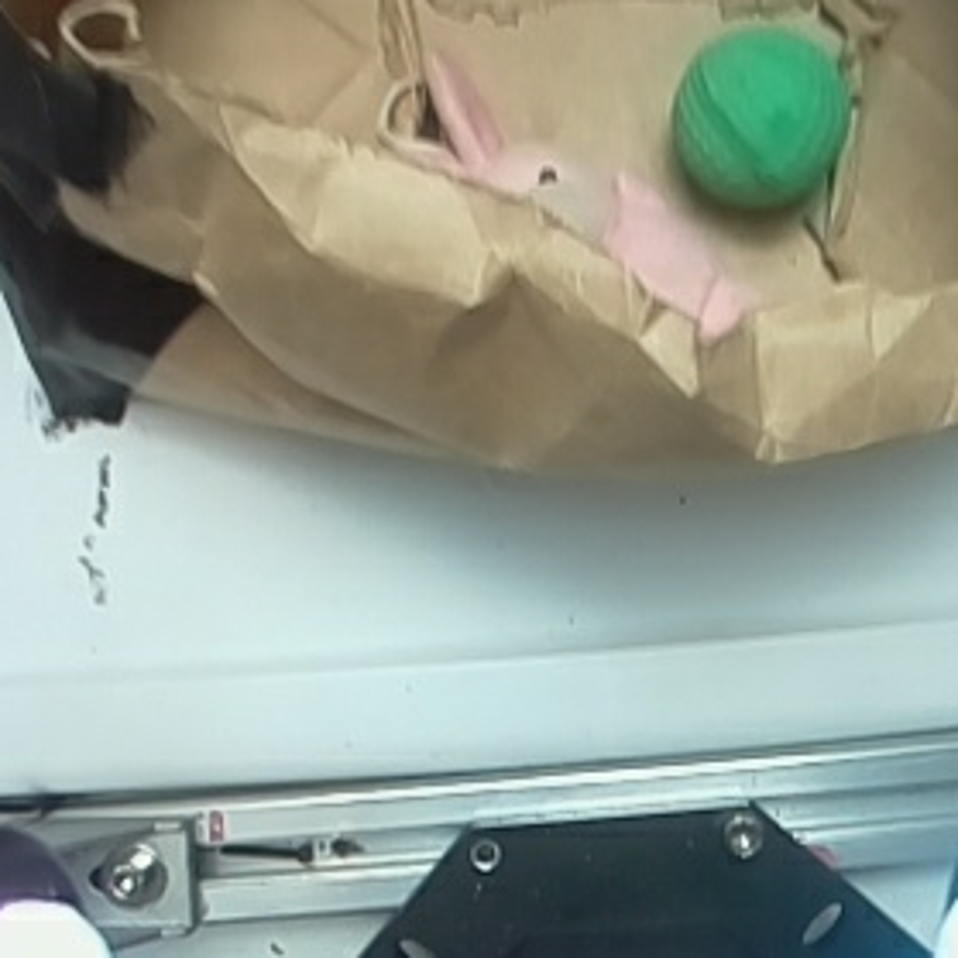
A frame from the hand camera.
How far should the jaws open to grab the green ball?
It measures about 1.6 inches.
Hey, which is nearer the camera, the paper nest or the green ball?
Closer: the paper nest
